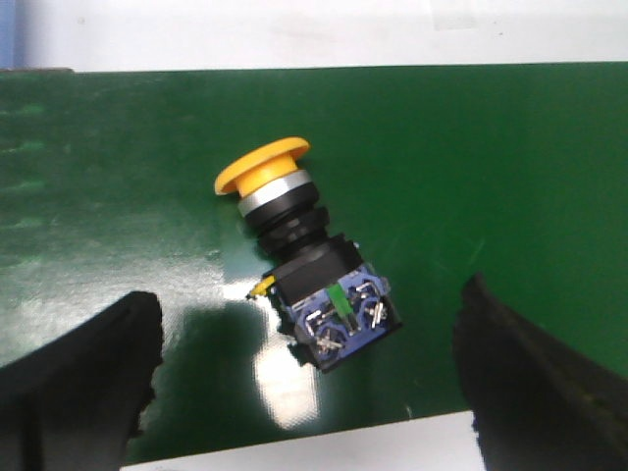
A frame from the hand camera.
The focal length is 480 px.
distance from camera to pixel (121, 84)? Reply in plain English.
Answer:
The depth is 7.8 inches.
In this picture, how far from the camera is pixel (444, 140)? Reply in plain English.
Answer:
The depth is 8.6 inches.
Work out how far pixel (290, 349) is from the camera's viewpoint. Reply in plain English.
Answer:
It's roughly 7.4 inches from the lens.
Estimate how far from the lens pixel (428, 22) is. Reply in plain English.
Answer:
Somewhere near 12.3 inches.
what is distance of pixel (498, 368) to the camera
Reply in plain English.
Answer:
That's 3.5 inches.
